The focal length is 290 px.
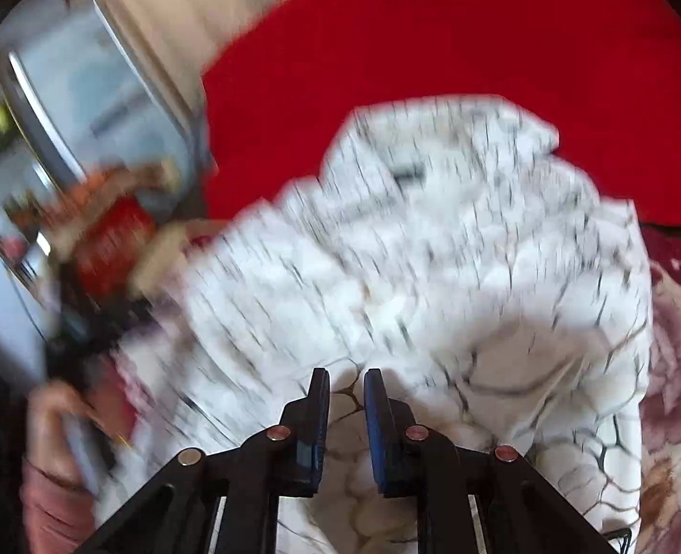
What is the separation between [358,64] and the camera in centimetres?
37.2

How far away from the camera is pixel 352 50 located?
37.1cm

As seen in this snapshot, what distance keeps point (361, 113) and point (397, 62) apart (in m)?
0.103

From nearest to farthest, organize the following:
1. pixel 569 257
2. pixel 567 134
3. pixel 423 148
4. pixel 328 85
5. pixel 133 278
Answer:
pixel 569 257, pixel 567 134, pixel 423 148, pixel 328 85, pixel 133 278

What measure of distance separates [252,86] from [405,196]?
0.472m

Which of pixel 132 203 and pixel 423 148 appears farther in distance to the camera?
pixel 132 203

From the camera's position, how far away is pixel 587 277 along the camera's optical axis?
4.46 inches

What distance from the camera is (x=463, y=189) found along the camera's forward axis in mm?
262

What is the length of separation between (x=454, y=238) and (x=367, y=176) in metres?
0.169

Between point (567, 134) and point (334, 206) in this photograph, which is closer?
point (567, 134)

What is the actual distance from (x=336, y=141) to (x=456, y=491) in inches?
17.31

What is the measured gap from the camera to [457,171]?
0.285m

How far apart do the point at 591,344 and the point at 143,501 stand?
17.5cm

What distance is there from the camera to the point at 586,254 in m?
0.123

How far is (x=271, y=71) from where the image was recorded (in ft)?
1.588

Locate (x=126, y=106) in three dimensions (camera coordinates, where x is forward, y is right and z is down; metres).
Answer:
(0.824, -0.897, -0.740)

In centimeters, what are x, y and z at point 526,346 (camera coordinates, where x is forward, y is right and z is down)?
(11.9, 9.1, 3.3)

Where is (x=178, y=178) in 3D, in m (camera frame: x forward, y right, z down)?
(0.845, -0.550, -0.343)

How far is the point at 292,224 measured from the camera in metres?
0.352

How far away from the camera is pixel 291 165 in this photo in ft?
1.541

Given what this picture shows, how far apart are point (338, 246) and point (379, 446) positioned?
0.795ft

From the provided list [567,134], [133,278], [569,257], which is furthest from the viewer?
[133,278]
